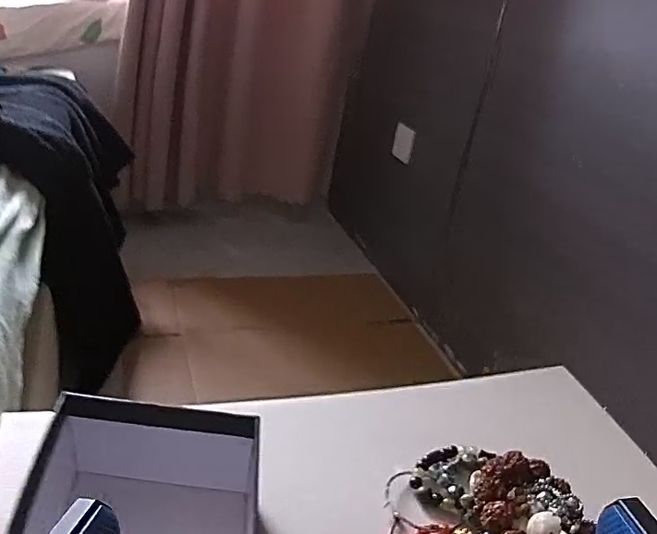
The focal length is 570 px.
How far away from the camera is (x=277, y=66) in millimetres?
1562

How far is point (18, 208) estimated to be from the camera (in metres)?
0.606

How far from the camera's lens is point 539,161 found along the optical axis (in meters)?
0.972

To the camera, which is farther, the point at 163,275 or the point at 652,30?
the point at 163,275

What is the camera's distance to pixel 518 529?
263mm

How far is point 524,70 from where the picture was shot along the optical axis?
999mm

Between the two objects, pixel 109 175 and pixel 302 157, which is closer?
pixel 109 175

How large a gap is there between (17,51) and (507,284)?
1427 mm

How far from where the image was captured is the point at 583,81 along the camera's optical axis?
2.818ft

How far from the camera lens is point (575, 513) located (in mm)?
289

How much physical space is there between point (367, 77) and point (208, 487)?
59.01 inches

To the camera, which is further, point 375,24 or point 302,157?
point 302,157

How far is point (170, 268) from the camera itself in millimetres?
1410

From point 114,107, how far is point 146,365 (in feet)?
2.499

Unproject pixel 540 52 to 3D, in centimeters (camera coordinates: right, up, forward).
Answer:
(38.4, 40.9, 95.5)

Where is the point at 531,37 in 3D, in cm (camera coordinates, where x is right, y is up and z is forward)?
(37.6, 44.6, 97.2)

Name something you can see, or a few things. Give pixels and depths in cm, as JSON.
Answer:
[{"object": "black box", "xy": [158, 526], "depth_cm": 26.3}]

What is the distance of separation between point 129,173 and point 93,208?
729 millimetres
